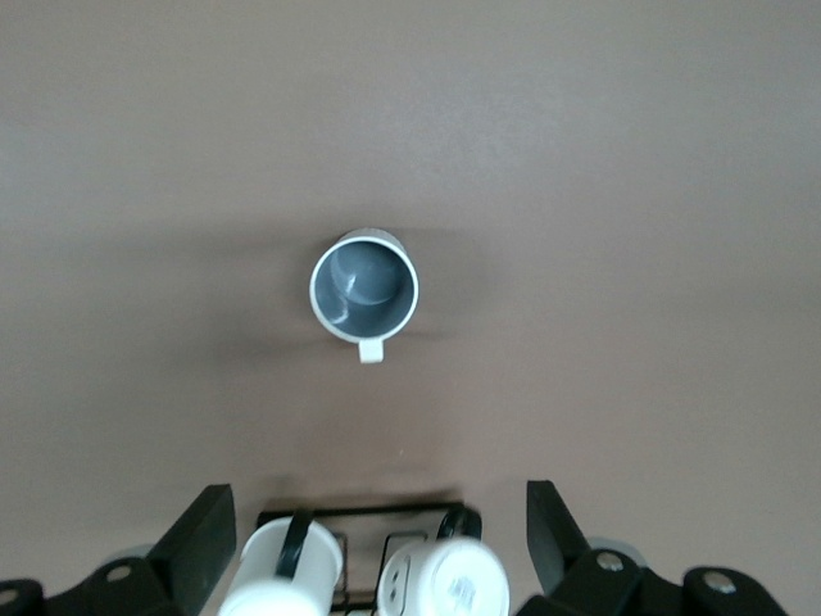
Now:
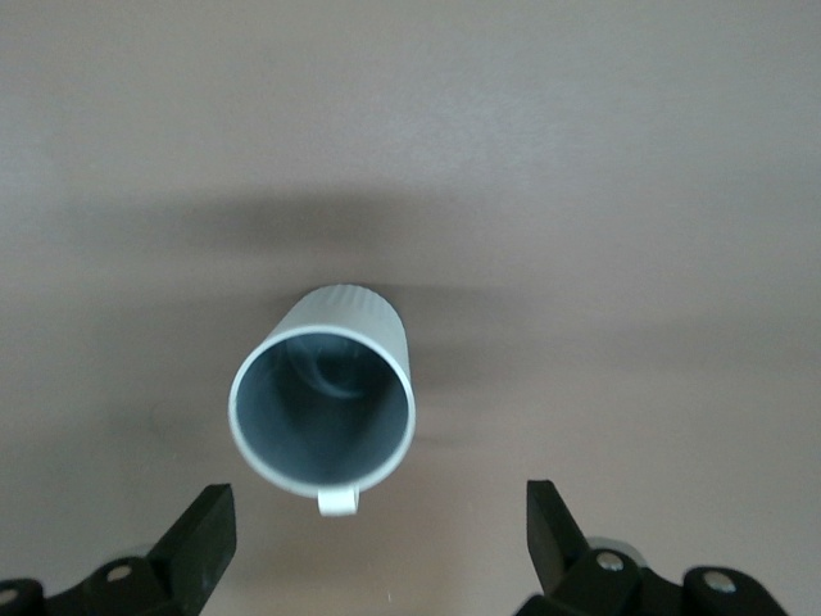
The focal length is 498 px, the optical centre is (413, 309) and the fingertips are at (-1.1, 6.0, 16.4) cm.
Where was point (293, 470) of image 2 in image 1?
[345, 329]
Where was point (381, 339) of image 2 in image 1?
[398, 246]
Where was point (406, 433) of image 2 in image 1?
[413, 301]
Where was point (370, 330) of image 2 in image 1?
[390, 241]
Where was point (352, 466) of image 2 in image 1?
[380, 328]
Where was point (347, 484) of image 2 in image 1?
[377, 336]
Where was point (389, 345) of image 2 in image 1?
[403, 251]
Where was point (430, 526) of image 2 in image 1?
[431, 398]
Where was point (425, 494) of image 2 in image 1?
[427, 374]
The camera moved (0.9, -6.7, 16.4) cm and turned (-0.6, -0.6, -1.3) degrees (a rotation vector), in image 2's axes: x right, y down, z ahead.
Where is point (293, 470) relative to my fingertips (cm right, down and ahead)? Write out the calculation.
Same point in image 1: (345, 329)
Lens distortion: small
Corrected for the turn = (345, 329) rotated by (0.6, 0.6, 1.3) degrees = (350, 322)
Shift in y = 322 − 470 = -148 px
Pixels from centre = 322 − 309 = 13 px
Depth = (focal length × move down − pixels from centre × move ahead) / shift = (498 × (-6.7) − 13 × 16.4) / (-148) = (-3336.6 − 213.2) / (-148) = -3549.8 / (-148) = 24.0 cm
Right of the camera = (x − centre x) × depth / focal length = (293 − 413) × 24.0 / 498 = -5.8 cm
Down from the camera = (y − centre y) × depth / focal length = (470 − 309) × 24.0 / 498 = 7.8 cm
Offset = (right, down, depth) − fingertips = (-5.8, 7.8, 24.0) − (-1.1, 6.0, 16.4) = (-4.7, 1.8, 7.6) cm
Between the fingers? no
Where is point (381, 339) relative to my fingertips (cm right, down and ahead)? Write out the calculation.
Same point in image 1: (398, 246)
Lens distortion: small
Corrected for the turn = (398, 246) rotated by (0.6, 0.6, 1.3) degrees = (405, 240)
Shift in y = 240 − 339 = -99 px
Pixels from centre = 240 − 309 = -69 px
Depth = (focal length × move down − pixels from centre × move ahead) / shift = (498 × (-6.7) − (-69) × 16.4) / (-99) = (-3336.6 − (-1131.6)) / (-99) = -2205 / (-99) = 22.3 cm
Right of the camera = (x − centre x) × depth / focal length = (381 − 413) × 22.3 / 498 = -1.4 cm
Down from the camera = (y − centre y) × depth / focal length = (339 − 309) × 22.3 / 498 = 1.3 cm
Offset = (right, down, depth) − fingertips = (-1.4, 1.3, 22.3) − (-1.1, 6.0, 16.4) = (-0.3, -4.7, 5.9) cm
Between the fingers? no
